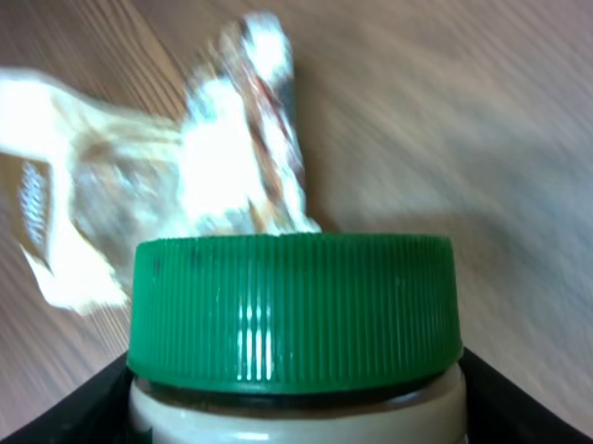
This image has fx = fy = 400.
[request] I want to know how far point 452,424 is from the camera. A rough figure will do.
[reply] Its depth is about 3 inches.
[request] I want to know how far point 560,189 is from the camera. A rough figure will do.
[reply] Its depth is about 7 inches.
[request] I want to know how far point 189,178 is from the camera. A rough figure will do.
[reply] Its depth is about 8 inches.
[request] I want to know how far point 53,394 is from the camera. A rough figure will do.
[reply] Its depth is about 12 inches.
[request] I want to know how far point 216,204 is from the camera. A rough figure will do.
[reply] Its depth is about 7 inches.
